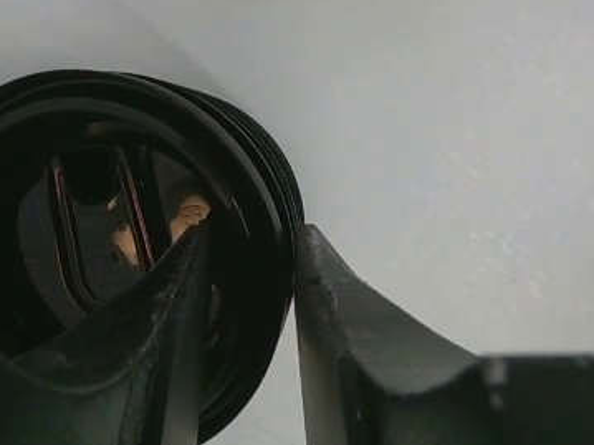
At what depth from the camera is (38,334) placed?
0.532 feet

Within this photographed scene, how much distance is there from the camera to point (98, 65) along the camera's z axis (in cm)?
21.5

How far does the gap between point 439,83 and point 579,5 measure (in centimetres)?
5.2

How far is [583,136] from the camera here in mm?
221

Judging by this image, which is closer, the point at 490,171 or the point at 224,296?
the point at 224,296

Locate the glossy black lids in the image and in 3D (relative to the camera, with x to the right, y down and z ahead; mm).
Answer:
[95, 235], at (-49, 3, 156)

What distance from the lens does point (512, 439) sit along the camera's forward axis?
3.5 centimetres

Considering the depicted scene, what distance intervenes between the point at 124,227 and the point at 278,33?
94 millimetres

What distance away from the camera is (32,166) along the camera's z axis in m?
0.15

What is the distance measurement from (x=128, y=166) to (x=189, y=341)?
2.37 inches

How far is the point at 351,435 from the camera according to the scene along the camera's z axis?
64 mm

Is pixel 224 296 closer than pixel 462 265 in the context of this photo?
Yes

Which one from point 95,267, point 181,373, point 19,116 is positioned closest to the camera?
point 181,373

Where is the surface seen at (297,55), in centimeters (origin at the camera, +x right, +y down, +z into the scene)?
(0.0, -5.6, 21.5)

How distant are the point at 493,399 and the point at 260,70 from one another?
191mm

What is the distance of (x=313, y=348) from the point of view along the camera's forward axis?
0.328 ft

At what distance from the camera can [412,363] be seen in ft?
0.24

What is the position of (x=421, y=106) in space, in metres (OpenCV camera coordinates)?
(0.042, -0.039, 0.219)
